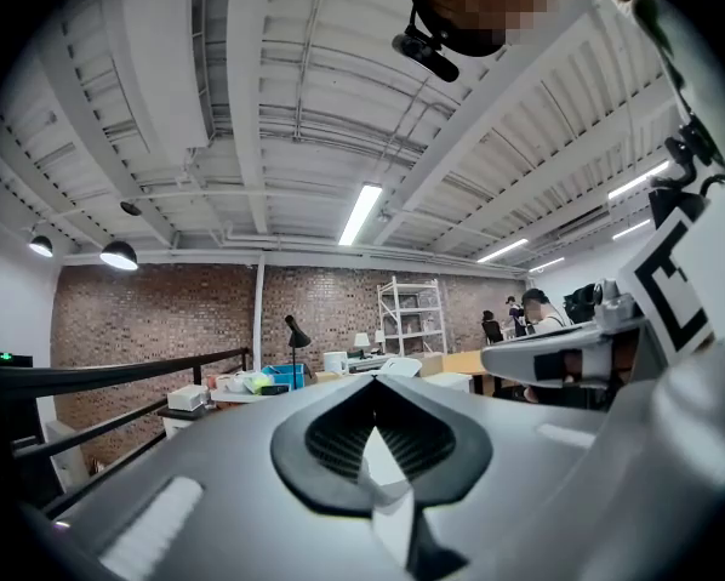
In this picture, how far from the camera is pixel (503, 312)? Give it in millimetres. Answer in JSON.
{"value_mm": 4593}
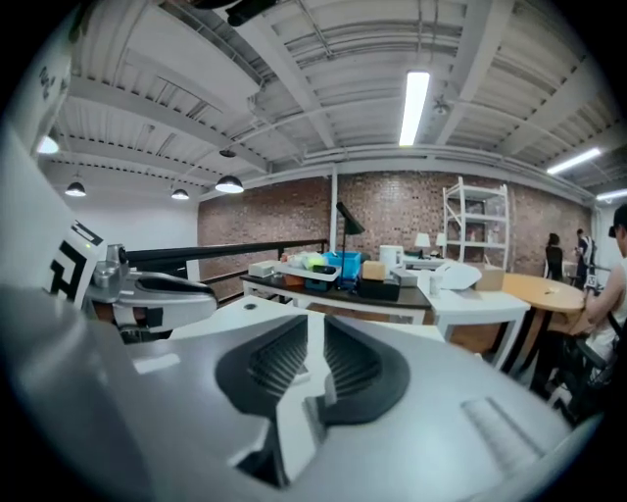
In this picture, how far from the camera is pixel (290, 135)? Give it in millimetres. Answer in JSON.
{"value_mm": 2315}
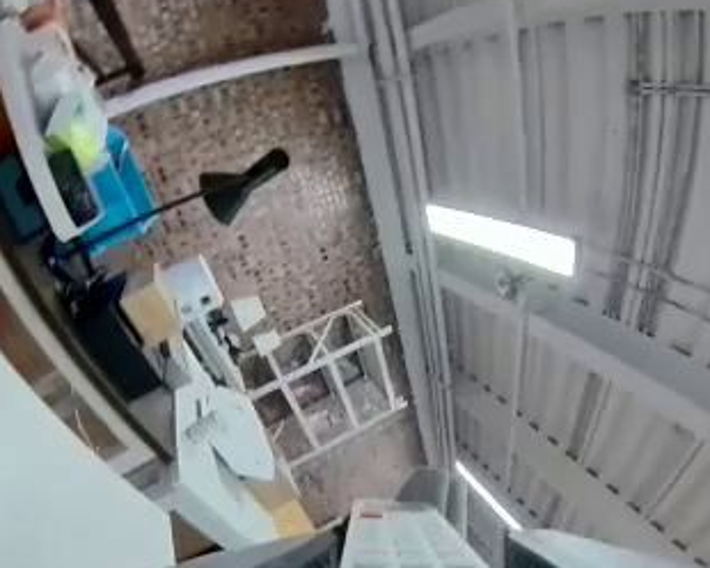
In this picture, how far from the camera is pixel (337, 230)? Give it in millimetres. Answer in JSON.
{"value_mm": 3075}
